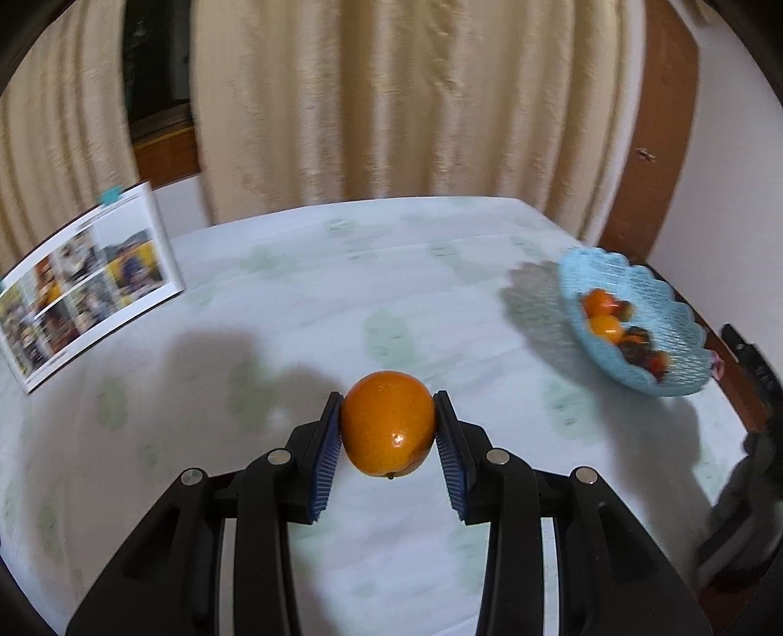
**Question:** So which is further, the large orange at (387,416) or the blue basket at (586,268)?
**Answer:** the blue basket

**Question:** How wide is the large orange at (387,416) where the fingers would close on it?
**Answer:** ~3.4 centimetres

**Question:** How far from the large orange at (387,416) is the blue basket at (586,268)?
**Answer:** ~32.7 centimetres

